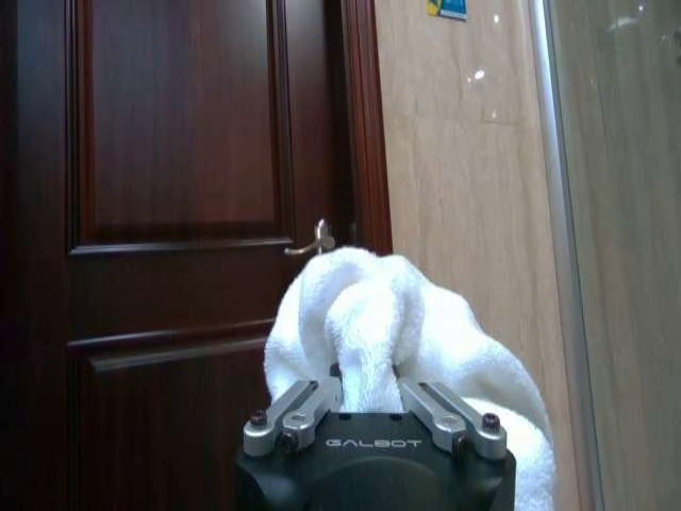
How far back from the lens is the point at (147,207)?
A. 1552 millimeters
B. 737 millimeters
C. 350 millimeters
B
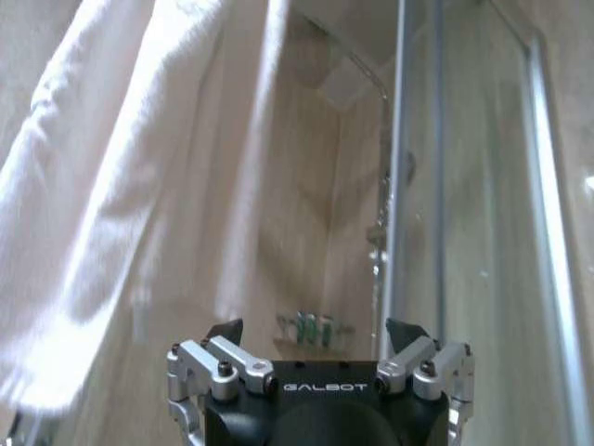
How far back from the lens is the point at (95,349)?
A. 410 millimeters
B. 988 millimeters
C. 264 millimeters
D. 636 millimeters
C
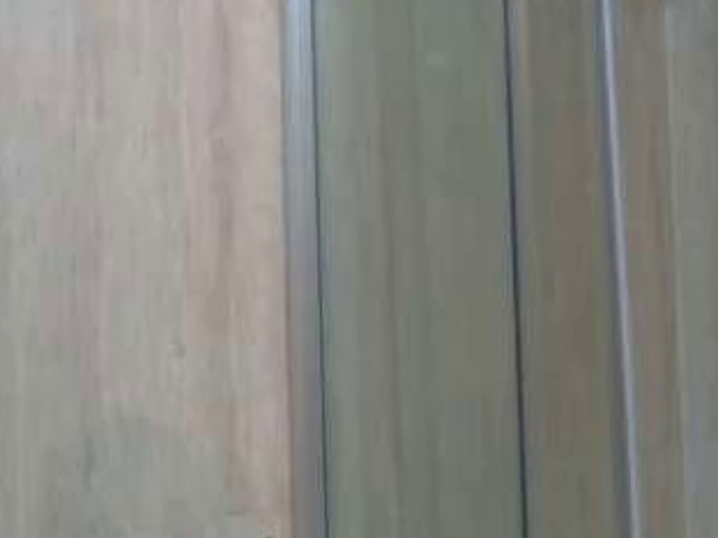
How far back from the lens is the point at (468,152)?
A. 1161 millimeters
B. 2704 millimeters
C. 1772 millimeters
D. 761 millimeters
D
